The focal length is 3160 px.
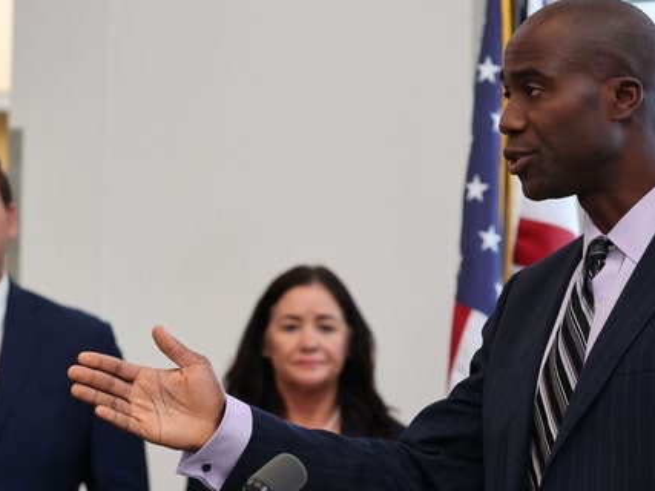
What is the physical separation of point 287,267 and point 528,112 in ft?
22.7

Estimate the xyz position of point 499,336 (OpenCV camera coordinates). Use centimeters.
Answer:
(28, 15, 517)

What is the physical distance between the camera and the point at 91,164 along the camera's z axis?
12029 millimetres

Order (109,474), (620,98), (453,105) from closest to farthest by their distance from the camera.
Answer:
(620,98) < (109,474) < (453,105)

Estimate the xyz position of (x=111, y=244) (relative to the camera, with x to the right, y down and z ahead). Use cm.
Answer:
(-82, 0, 1201)

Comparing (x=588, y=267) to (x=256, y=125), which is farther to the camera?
(x=256, y=125)

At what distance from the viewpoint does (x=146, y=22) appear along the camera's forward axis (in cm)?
1198

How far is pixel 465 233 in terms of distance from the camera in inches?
372

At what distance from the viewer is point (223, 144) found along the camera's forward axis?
1179 centimetres

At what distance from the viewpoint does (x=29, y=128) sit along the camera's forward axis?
12158 mm

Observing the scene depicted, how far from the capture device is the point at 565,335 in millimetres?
4792

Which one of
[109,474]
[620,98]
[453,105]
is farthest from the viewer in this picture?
[453,105]

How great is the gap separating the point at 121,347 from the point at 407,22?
5.45ft

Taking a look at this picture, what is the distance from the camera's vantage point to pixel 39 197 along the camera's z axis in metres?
12.2

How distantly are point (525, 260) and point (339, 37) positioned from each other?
236 centimetres

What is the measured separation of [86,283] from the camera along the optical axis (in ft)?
39.5

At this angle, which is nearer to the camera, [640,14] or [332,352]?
[640,14]

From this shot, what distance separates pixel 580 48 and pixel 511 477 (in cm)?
65

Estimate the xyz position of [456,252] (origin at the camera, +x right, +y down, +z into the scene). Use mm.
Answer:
(456, 24, 11188)

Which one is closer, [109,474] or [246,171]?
[109,474]

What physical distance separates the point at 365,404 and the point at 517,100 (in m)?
4.36

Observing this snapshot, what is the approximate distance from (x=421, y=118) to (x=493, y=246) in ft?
6.43

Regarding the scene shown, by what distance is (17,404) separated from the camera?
26.5 feet
